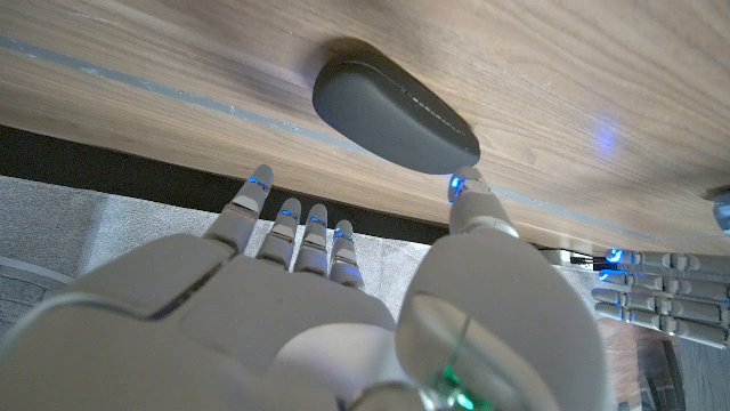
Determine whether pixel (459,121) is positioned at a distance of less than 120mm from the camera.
nope

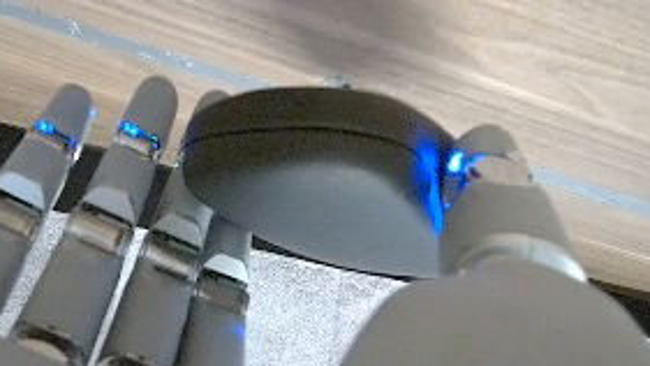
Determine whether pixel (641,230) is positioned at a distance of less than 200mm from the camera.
nope

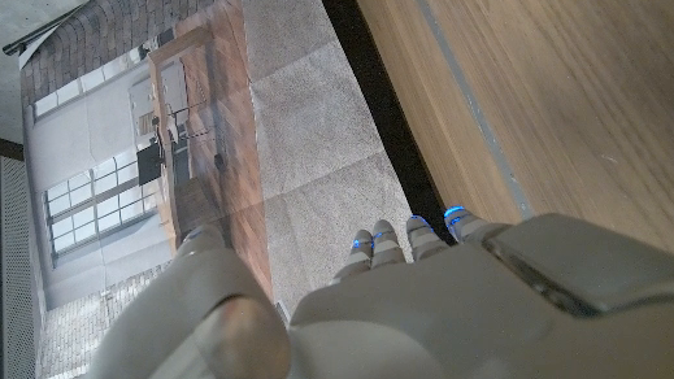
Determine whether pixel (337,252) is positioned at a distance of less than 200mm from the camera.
nope

